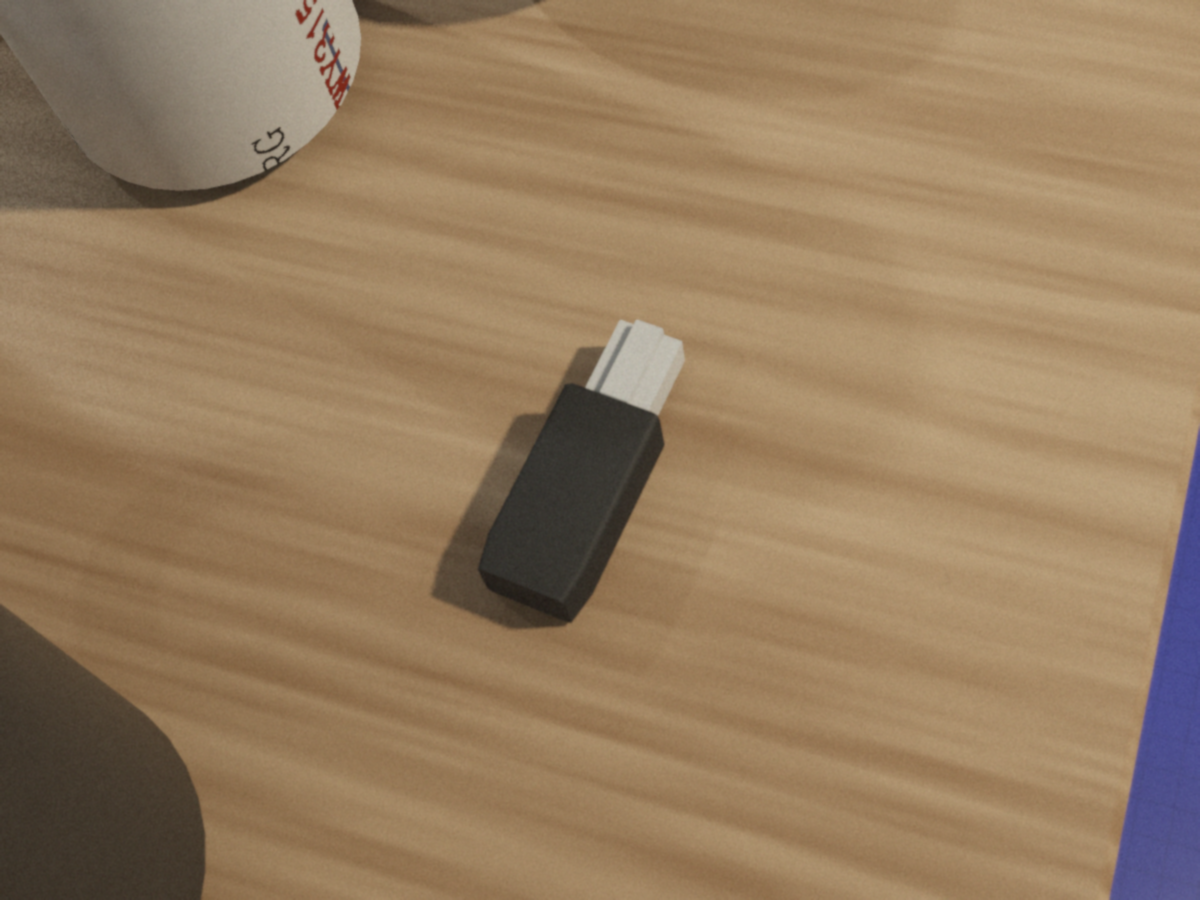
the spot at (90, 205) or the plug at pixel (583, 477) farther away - the spot at (90, 205)
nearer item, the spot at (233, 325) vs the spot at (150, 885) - the spot at (150, 885)
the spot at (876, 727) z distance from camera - 255 mm
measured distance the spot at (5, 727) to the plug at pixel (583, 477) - 102 mm
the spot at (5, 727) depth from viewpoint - 195 mm
